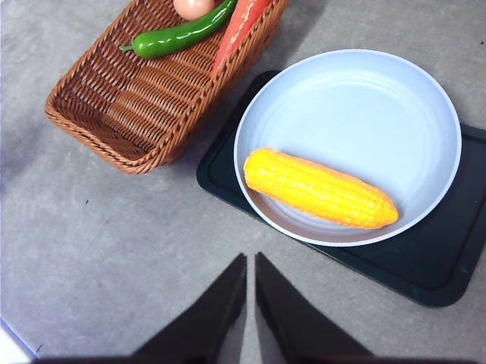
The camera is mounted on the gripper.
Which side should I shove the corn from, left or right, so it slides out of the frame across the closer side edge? left
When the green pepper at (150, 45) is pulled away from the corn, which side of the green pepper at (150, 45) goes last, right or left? right
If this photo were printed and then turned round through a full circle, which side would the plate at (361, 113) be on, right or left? right
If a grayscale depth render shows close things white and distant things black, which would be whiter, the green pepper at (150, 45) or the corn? the corn
